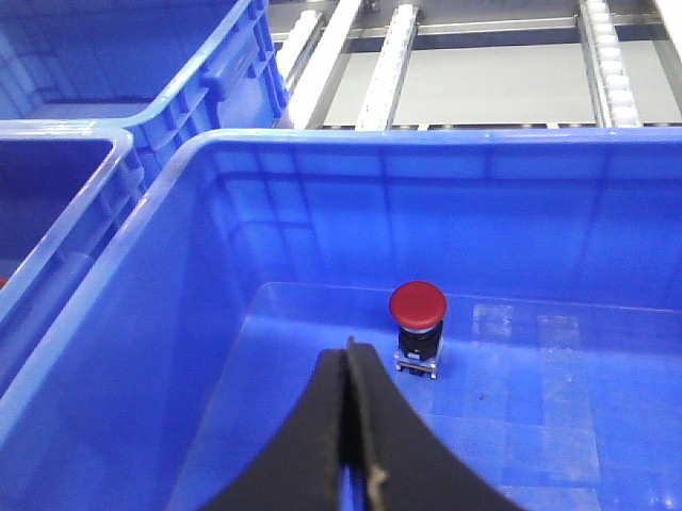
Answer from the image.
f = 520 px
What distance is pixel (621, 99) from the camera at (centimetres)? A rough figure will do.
59 centimetres
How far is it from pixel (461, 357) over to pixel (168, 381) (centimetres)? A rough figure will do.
21 centimetres
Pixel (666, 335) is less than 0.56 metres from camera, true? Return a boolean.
true
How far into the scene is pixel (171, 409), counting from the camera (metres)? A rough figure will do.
0.35 metres
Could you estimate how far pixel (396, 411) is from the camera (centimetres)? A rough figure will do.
9 centimetres
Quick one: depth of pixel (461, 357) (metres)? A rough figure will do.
0.40 metres
